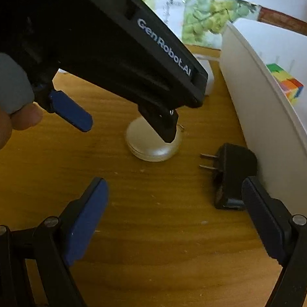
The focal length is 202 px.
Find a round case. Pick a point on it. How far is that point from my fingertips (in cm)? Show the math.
Where the fingertips would meet: pixel (178, 181), depth ~ 12.9 cm
Round case: pixel (152, 149), depth ~ 17.8 cm
Forward = object depth - fingertip depth = 17.8 - 12.9 = 4.9 cm
Right of the fingertips ~ -2.2 cm
Down from the fingertips ~ -1.5 cm
Distance = sqrt(forward**2 + right**2 + down**2) = sqrt(4.9**2 + (-2.2)**2 + (-1.5)**2) = 5.6 cm
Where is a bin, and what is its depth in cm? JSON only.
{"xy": [241, 78], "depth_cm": 21.9}
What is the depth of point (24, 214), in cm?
12.8
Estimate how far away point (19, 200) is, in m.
0.14
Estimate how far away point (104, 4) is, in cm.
5.6
